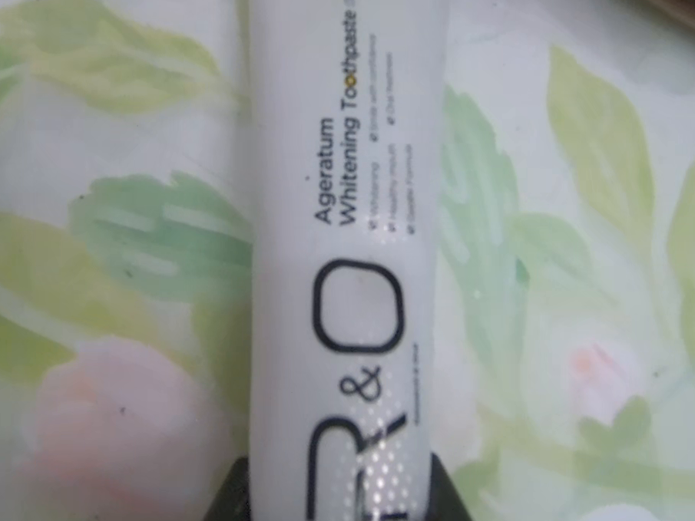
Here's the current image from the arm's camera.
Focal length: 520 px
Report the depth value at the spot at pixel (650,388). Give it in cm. approximately 11.3 centimeters
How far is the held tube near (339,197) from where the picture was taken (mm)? approximately 86 millimeters
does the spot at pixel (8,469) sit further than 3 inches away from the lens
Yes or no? yes
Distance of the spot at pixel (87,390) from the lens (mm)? approximately 98 millimeters
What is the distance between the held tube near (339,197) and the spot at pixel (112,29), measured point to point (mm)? approximately 58 millimeters
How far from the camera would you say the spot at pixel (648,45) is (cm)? approximately 11.6 centimeters
